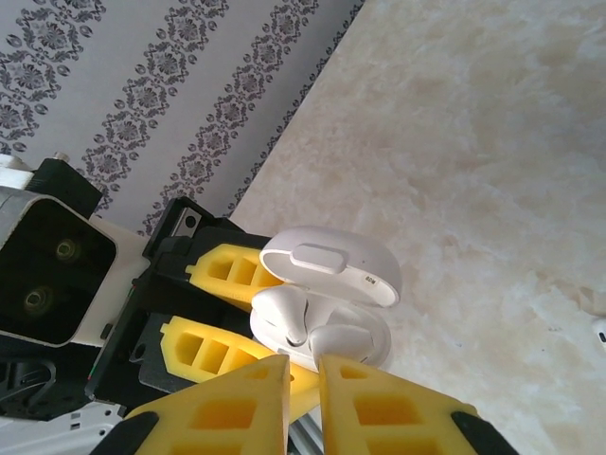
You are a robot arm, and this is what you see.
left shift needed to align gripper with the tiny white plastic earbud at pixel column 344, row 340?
No.
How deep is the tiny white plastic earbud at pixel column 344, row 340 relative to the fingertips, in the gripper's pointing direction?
0.5 inches.
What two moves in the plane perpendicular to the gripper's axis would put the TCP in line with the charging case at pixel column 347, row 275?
Right by 0.5 inches, then up by 0.7 inches.
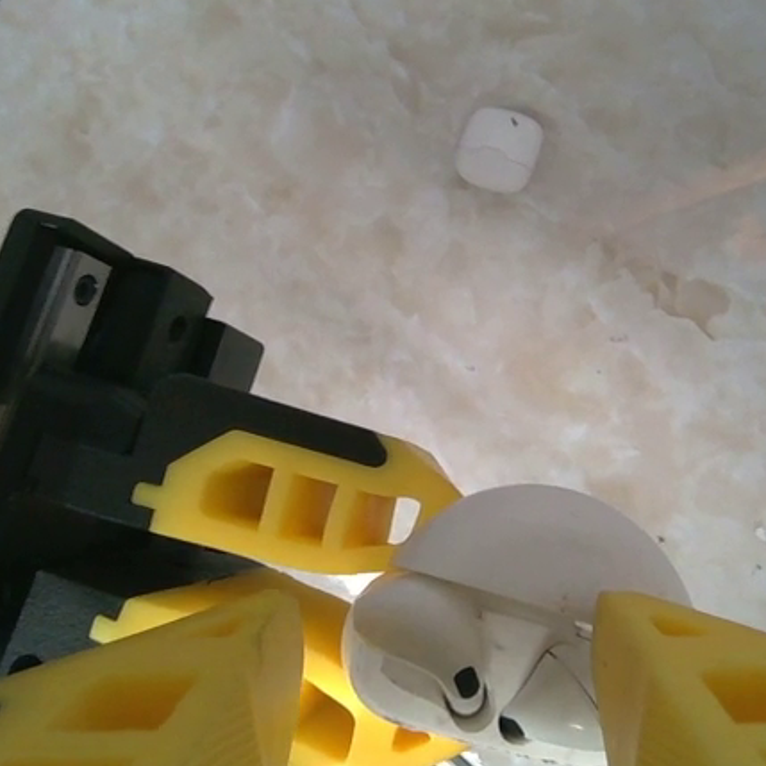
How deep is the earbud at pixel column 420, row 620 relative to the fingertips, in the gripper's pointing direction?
0.3 inches.
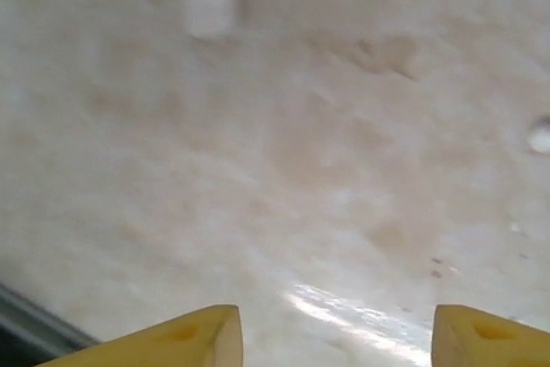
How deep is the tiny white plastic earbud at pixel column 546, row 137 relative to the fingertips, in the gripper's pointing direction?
7.8 inches.
